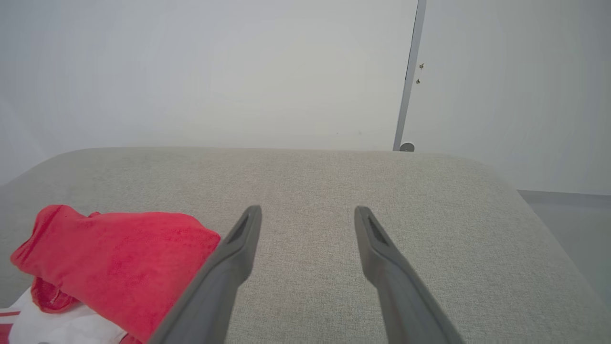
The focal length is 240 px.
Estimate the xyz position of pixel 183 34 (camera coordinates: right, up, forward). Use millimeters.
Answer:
(-308, 344, 587)

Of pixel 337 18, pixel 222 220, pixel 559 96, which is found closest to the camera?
pixel 222 220

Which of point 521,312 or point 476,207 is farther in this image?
point 476,207

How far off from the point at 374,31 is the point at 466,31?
10.22 inches

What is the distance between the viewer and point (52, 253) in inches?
9.73

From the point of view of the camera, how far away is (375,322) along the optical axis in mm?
224

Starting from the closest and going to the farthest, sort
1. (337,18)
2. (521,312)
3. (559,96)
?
(521,312)
(337,18)
(559,96)

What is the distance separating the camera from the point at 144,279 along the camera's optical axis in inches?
8.69

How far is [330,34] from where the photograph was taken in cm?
55.1

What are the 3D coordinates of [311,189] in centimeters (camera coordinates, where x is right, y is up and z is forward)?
(1.2, -3.1, 37.7)

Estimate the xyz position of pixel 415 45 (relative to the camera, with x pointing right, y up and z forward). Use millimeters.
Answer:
(285, 322, 600)

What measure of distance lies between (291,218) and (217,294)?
0.266m

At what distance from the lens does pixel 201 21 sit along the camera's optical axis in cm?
56.2

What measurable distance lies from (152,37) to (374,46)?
0.566 metres

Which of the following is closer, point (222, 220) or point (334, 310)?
point (334, 310)

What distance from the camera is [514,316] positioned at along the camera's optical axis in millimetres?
219

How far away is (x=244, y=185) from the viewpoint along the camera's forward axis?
0.393 m

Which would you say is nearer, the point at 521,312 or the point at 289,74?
the point at 521,312

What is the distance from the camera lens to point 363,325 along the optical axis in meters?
0.223

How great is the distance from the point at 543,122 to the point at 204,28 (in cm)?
102.0

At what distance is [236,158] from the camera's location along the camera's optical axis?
1.561 feet

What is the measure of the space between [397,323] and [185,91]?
764 mm

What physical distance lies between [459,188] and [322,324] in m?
0.304
